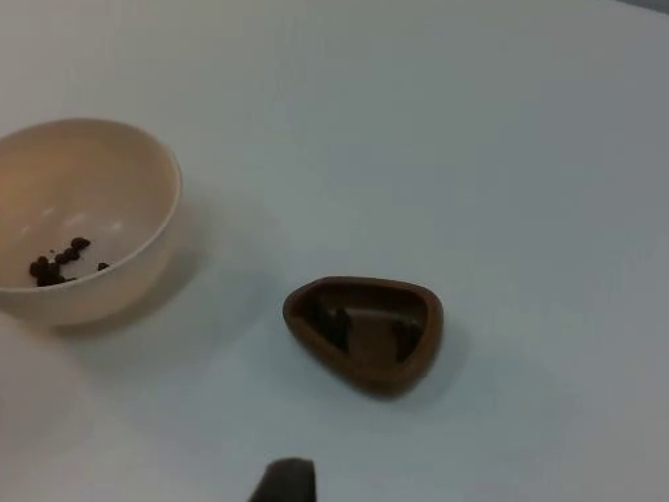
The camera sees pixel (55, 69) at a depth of 0.69 metres.
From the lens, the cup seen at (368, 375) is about 0.44 metres away.
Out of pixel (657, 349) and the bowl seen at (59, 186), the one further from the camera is the bowl seen at (59, 186).
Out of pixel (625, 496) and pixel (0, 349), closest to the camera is pixel (625, 496).
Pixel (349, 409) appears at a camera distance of 0.45 metres.
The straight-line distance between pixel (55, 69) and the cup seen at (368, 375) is 0.41 metres.
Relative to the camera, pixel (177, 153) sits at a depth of 0.61 metres.
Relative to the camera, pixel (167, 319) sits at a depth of 0.50 metres.
